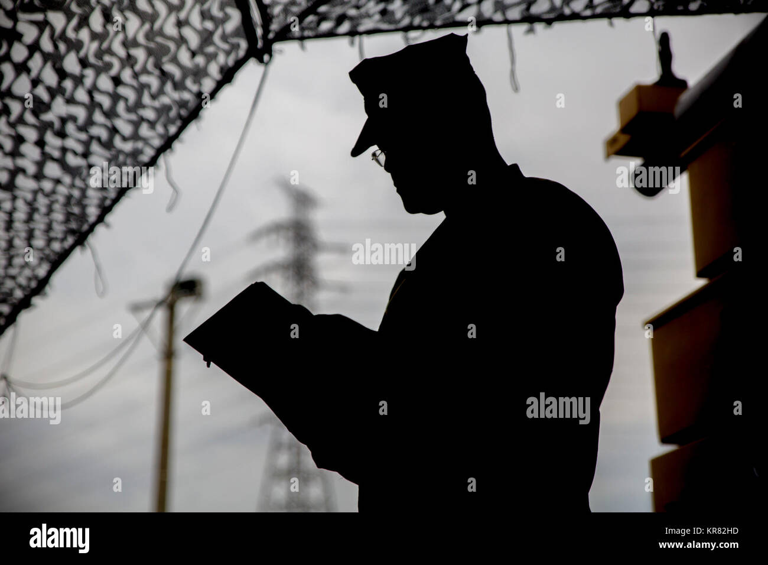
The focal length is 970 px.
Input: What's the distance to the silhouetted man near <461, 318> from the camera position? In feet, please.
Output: The camera sees the silhouetted man near <461, 318> at a depth of 5 feet.
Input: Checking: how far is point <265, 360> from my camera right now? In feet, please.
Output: The camera is separated from point <265, 360> by 5 feet.
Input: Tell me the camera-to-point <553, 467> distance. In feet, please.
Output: Along the camera's viewing axis, point <553, 467> is 5 feet out.
